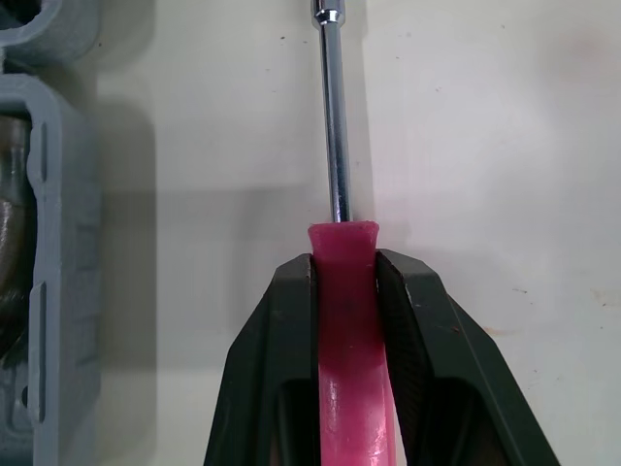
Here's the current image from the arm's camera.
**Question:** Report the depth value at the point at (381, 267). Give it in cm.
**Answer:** 9.2 cm.

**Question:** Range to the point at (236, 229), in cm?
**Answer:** Roughly 11.1 cm.

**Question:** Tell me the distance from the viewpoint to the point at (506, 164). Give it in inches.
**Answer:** About 4.1 in.

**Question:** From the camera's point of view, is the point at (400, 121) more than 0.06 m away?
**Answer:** yes

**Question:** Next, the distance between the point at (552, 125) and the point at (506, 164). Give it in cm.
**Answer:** That's roughly 1.6 cm.

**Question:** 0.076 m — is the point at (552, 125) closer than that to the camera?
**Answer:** no

